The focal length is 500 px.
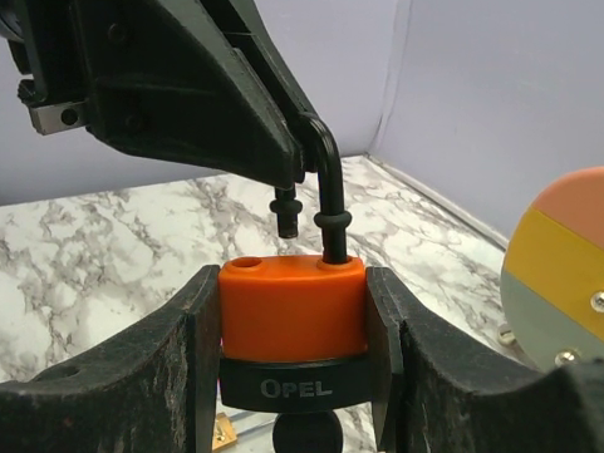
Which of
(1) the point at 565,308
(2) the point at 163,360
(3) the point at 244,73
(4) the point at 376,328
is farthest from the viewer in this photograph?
(1) the point at 565,308

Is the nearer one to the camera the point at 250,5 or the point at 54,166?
the point at 250,5

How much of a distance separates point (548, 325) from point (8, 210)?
673 mm

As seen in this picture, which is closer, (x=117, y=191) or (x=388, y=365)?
(x=388, y=365)

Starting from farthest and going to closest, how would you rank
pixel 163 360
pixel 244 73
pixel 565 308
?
1. pixel 565 308
2. pixel 244 73
3. pixel 163 360

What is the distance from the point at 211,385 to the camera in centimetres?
12.3

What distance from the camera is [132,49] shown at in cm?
16.4

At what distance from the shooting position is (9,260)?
0.58 m

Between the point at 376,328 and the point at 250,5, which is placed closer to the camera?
the point at 376,328

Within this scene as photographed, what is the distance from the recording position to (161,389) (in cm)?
8.3

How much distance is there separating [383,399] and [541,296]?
454 mm

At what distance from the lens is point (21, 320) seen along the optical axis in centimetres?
50.6

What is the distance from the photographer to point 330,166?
13.8 centimetres

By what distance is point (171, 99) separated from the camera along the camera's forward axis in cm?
16.3

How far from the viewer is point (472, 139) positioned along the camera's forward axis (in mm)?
818

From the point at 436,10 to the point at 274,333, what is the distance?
0.83 metres

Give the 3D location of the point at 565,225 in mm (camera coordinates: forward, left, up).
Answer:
(469, -256, 1)

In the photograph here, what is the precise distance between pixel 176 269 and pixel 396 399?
540 mm

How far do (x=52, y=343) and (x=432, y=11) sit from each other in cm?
75.9

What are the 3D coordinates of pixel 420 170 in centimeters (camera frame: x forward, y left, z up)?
(93.2, -22.5, 10.8)

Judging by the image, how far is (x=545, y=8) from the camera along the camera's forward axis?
67.2 centimetres

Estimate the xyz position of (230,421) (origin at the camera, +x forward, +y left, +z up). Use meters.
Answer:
(0.441, 0.063, -0.172)

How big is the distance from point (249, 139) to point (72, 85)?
0.246 ft
